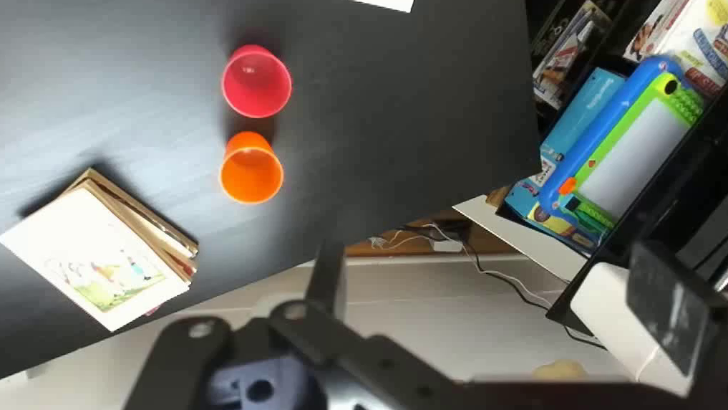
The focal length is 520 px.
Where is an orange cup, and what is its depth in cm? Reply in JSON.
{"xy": [250, 167], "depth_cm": 70.1}
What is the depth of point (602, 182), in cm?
95.5
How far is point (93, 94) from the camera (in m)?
0.636
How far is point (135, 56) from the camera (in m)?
0.628
